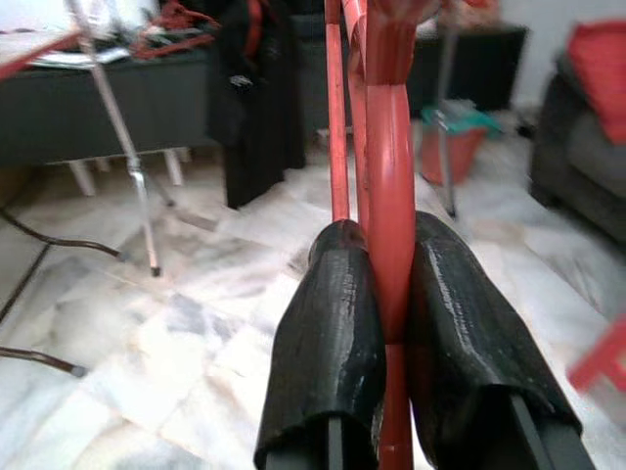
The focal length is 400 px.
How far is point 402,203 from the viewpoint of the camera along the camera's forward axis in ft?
0.237

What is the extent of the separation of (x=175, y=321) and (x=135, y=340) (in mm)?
109

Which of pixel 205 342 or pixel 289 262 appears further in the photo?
pixel 289 262

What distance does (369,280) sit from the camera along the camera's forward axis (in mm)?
67

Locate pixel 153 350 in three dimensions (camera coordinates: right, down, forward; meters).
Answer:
(-0.413, 0.310, 1.017)

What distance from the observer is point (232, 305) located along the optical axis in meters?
1.123

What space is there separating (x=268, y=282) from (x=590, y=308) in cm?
89.9

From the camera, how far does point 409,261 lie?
7.2 centimetres

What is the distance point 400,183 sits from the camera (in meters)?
0.073

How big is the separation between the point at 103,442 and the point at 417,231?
100.1 centimetres

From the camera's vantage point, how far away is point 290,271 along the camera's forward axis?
1226 mm

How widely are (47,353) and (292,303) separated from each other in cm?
121.6

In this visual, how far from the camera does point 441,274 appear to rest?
65mm

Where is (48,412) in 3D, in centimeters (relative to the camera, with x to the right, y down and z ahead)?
(-60.2, 41.6, 89.4)

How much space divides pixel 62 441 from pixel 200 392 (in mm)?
295

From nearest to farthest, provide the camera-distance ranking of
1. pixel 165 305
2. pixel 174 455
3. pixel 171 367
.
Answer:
pixel 174 455 < pixel 171 367 < pixel 165 305

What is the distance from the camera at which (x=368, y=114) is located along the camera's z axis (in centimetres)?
7.7

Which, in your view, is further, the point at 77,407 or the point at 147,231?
the point at 147,231

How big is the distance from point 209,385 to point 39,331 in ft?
1.780

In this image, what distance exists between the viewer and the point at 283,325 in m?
0.065

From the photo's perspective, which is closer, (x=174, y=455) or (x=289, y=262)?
(x=174, y=455)

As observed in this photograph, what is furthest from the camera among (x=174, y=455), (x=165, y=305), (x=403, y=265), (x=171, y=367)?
(x=165, y=305)

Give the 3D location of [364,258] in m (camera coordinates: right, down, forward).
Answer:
(0.009, 0.005, 0.072)
